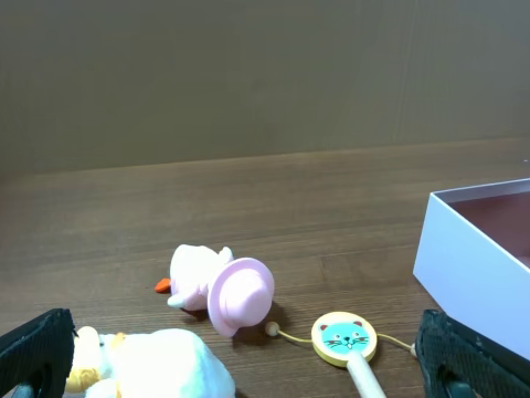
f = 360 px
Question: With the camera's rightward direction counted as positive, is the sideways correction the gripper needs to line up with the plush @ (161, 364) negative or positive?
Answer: Negative

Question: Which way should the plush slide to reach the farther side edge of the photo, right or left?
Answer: Right

